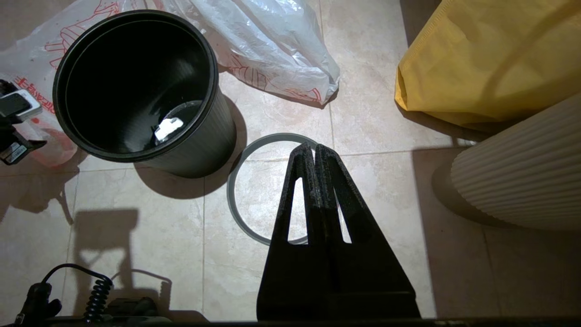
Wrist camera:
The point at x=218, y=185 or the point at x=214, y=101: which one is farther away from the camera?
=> the point at x=218, y=185
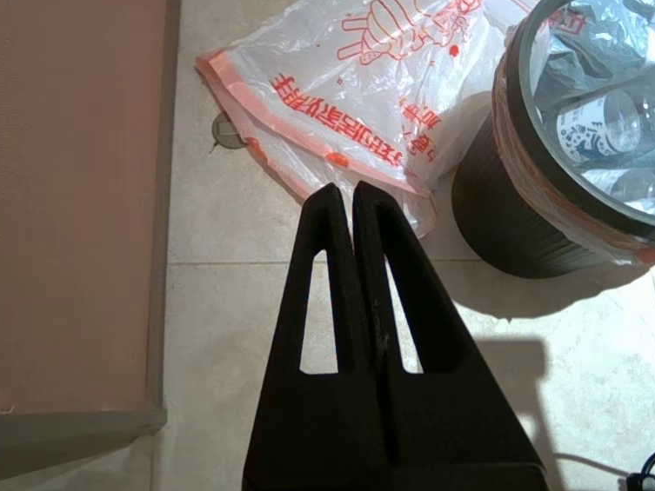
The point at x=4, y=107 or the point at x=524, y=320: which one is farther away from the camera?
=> the point at x=524, y=320
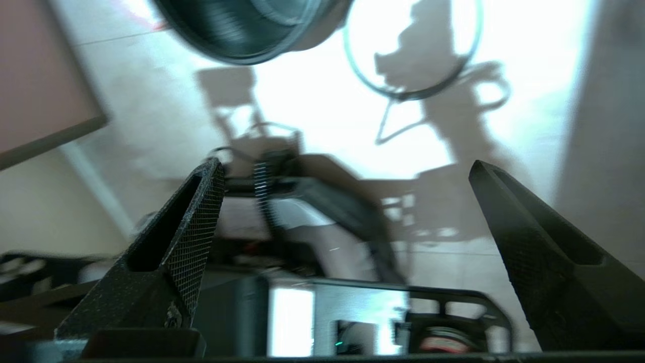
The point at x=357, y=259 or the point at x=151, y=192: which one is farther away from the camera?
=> the point at x=151, y=192
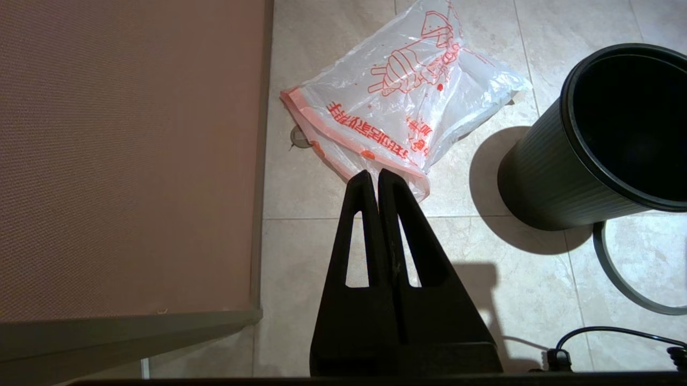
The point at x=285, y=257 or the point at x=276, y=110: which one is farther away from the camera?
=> the point at x=276, y=110
